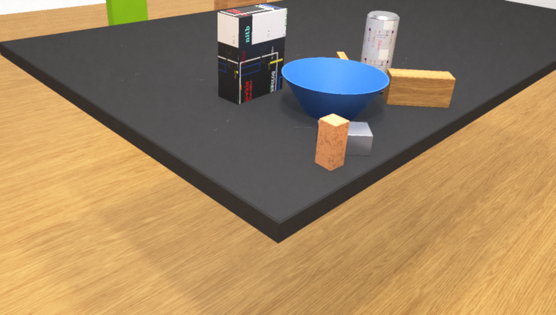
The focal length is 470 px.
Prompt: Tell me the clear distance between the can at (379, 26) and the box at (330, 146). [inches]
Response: About 10.0 in

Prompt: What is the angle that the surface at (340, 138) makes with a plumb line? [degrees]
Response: About 0 degrees

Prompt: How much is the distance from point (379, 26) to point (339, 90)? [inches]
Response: About 4.8 in

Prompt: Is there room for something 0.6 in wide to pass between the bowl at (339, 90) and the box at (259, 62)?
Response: Yes

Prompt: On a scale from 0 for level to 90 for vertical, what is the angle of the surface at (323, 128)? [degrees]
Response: About 90 degrees

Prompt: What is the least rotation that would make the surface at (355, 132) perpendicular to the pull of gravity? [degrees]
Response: About 2 degrees

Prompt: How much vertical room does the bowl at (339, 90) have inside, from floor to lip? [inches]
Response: About 2.2 in

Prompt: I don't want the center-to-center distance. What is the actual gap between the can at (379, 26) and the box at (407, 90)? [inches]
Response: About 0.3 in

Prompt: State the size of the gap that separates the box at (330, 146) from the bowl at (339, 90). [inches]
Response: About 2.9 in

